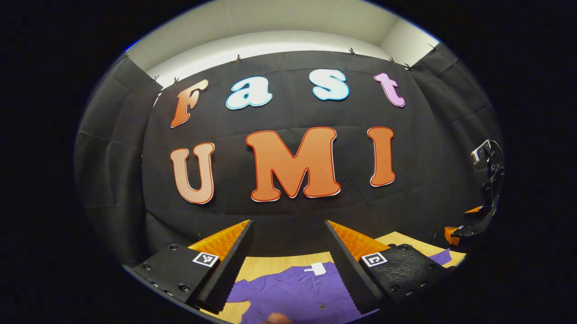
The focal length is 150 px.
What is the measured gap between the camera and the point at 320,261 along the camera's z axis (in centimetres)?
58.5

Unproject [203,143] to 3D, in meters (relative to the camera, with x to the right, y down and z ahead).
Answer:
(-0.436, -0.127, 0.644)

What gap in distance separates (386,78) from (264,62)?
77.7cm

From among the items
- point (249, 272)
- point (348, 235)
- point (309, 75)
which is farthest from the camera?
point (309, 75)

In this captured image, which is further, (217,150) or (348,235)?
(217,150)

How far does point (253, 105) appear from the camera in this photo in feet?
2.09

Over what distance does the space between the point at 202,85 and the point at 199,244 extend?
3.284 ft

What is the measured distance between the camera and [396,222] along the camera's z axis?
0.59m

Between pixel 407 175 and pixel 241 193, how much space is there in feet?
2.84

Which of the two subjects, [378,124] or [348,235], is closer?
[348,235]

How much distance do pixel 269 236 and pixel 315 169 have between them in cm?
42.9

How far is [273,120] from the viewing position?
0.63m

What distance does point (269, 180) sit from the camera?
615 millimetres

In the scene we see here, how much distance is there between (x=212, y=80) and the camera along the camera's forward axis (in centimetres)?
66.2

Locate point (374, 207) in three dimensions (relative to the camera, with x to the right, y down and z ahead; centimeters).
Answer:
(42.1, 23.3, 59.1)

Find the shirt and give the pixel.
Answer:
(297, 293)

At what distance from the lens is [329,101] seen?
61.6 centimetres

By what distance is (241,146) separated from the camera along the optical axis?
0.63 meters
